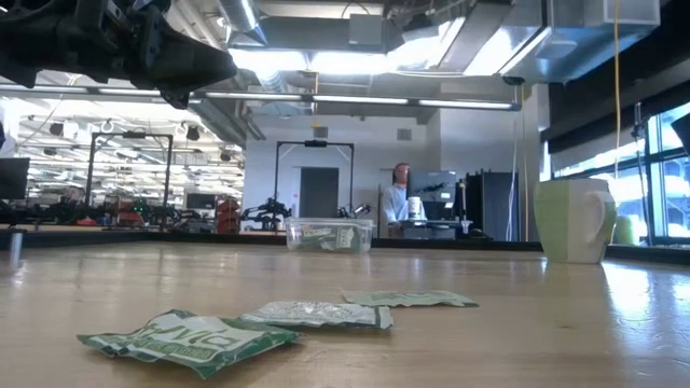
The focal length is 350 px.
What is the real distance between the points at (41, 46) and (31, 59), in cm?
2.2
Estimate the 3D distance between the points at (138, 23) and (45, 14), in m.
0.099
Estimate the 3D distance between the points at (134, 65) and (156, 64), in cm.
5.0
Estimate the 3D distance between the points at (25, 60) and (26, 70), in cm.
1.5
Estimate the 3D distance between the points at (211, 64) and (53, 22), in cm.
14.5
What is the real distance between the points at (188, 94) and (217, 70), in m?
0.096
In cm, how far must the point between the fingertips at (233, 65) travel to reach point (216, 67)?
2.0
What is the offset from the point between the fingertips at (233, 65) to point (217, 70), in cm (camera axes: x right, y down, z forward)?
-2.0, 0.3, 0.8
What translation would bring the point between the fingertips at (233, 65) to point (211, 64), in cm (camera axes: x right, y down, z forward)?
-1.5, 0.6, -1.9
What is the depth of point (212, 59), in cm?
34.5
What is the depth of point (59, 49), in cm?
32.9
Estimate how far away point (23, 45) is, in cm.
32.8
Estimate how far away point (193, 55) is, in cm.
33.9
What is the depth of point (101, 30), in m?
0.264
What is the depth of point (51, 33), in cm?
32.5
